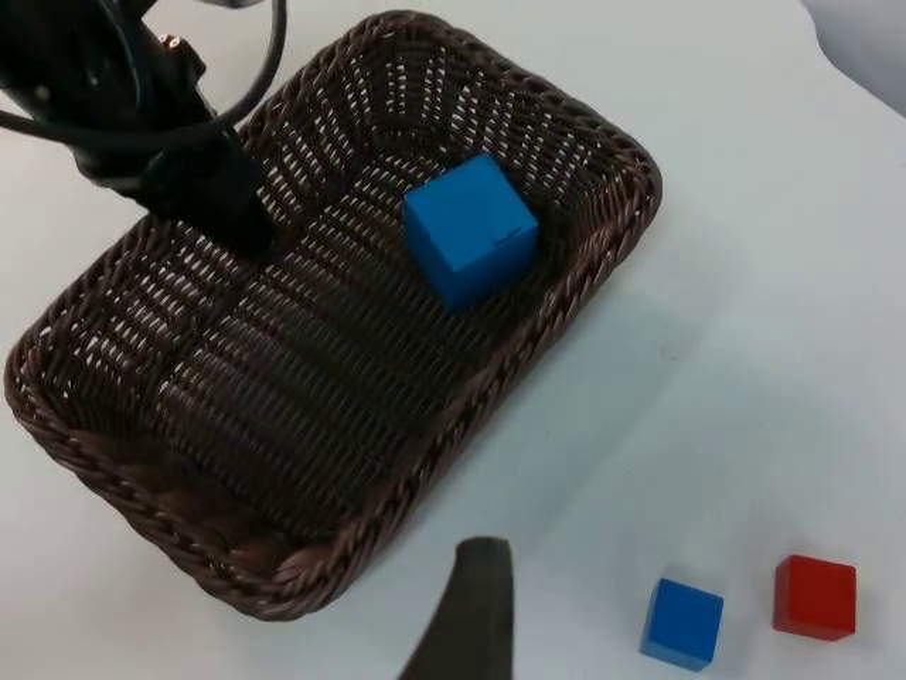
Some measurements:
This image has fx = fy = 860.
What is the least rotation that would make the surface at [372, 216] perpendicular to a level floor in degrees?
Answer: 89
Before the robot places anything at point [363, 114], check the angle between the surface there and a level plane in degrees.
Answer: 78
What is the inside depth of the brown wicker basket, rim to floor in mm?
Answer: 68
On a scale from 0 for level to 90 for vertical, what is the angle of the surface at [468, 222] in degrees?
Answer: 0
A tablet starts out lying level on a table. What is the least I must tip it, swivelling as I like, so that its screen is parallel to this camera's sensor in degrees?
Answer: 28
